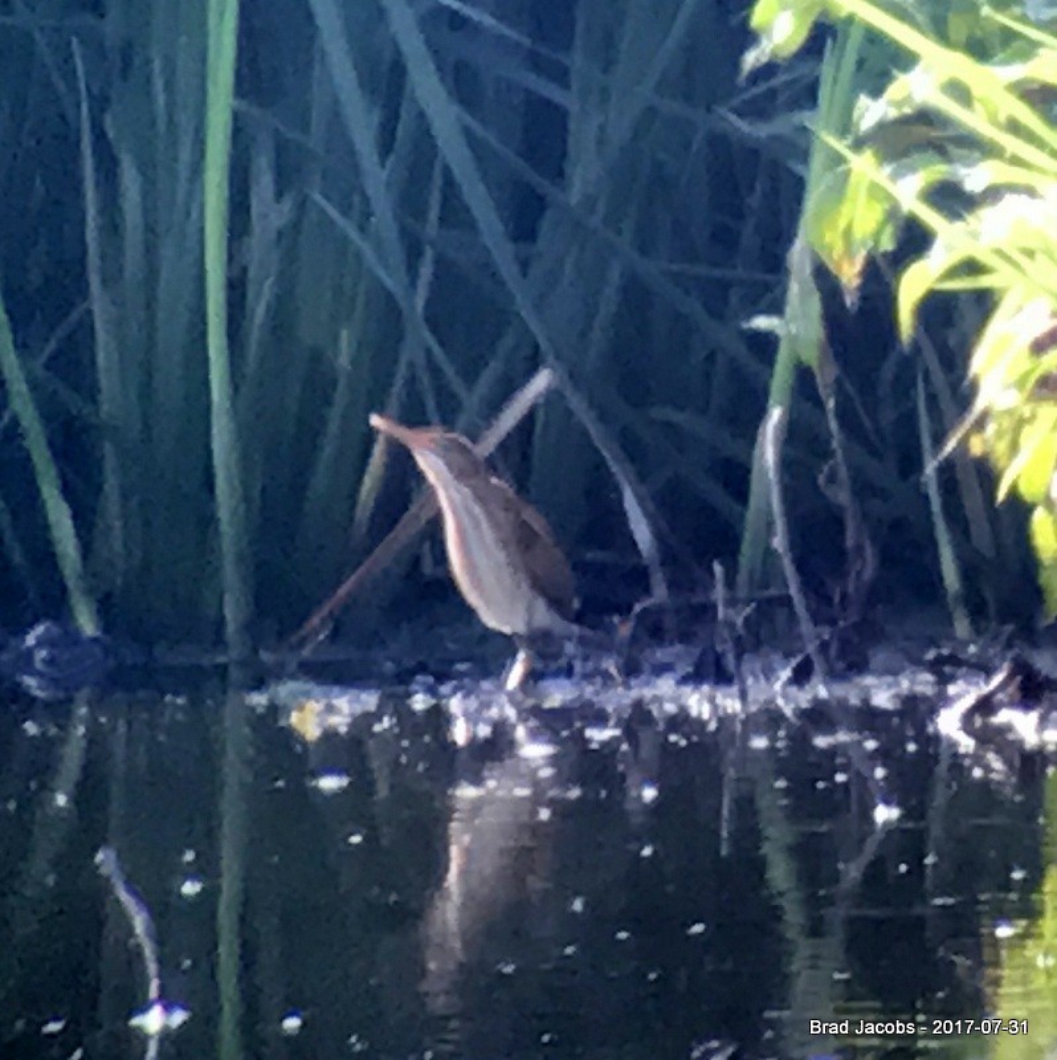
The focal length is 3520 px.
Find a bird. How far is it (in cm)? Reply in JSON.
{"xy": [494, 545], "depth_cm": 282.4}
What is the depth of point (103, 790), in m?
2.386
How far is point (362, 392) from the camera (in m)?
2.972
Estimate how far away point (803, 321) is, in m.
2.743
